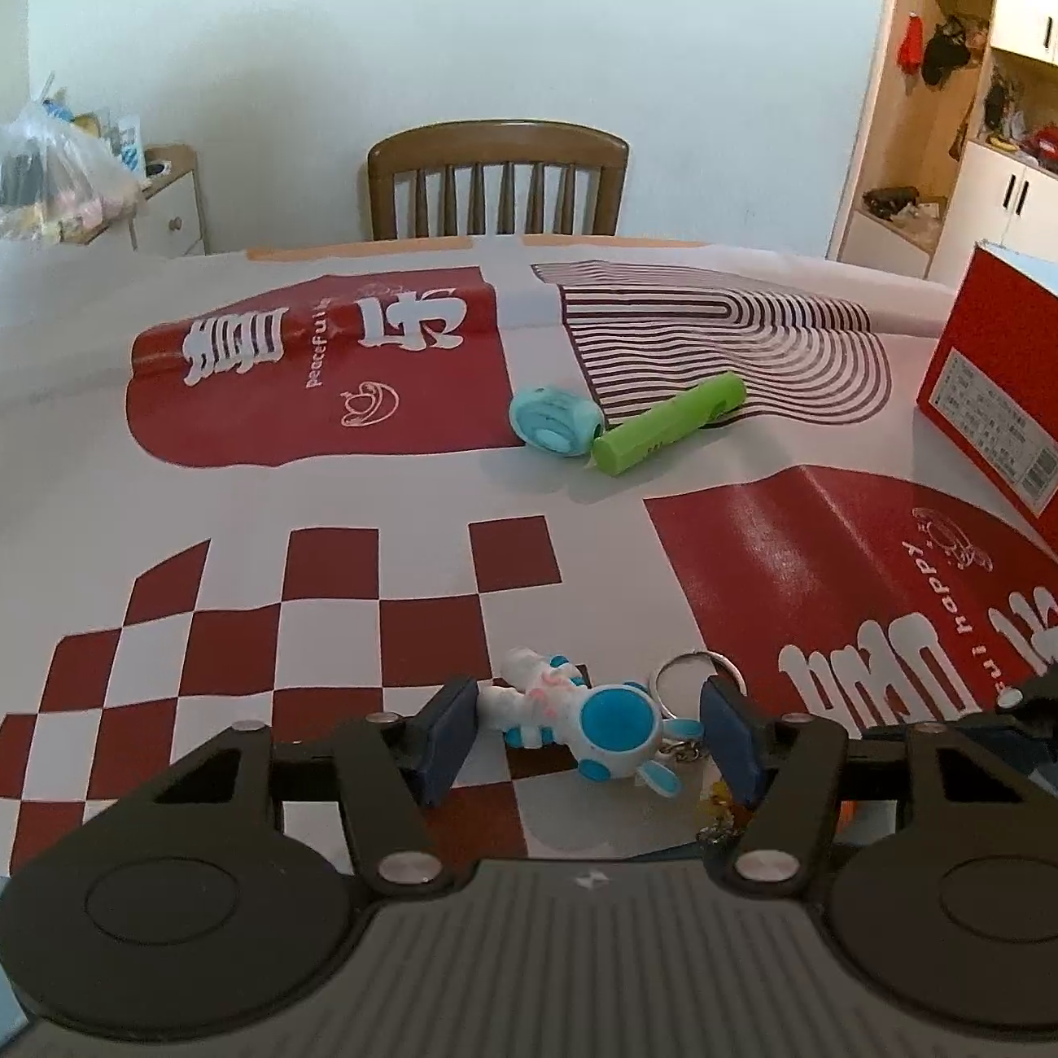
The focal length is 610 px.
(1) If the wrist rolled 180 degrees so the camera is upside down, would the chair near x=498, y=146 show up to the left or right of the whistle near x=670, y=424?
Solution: right
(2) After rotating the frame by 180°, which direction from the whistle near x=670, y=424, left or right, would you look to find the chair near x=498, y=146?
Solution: right
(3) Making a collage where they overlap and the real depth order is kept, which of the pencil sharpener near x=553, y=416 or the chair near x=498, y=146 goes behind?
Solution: the chair
